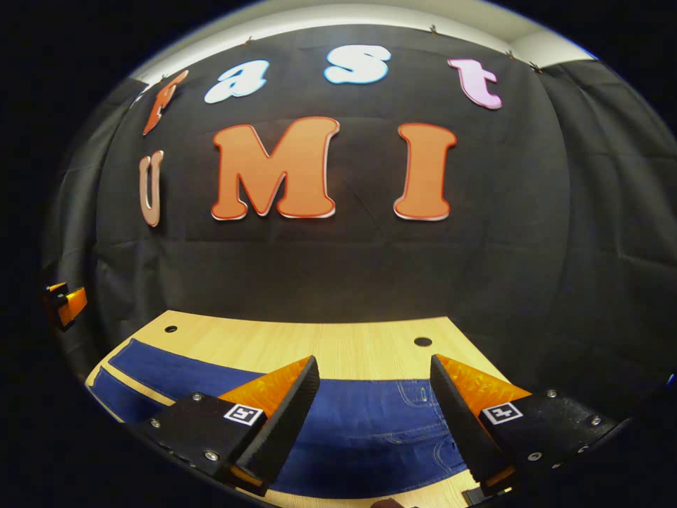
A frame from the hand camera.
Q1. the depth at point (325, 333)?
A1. approx. 0.699 m

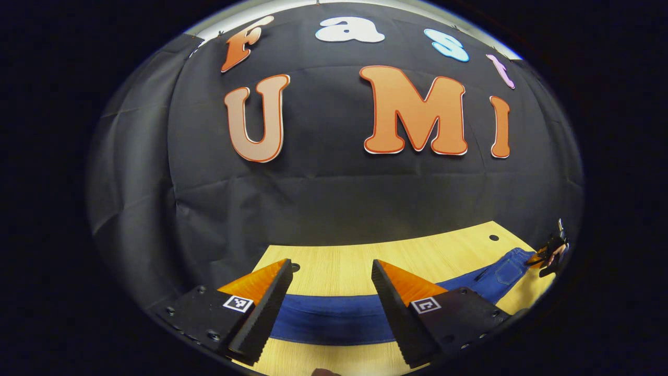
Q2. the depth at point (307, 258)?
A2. approx. 0.637 m

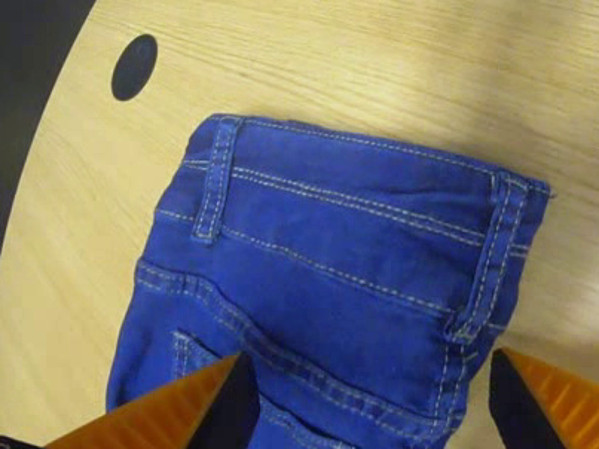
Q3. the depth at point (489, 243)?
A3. approx. 0.158 m

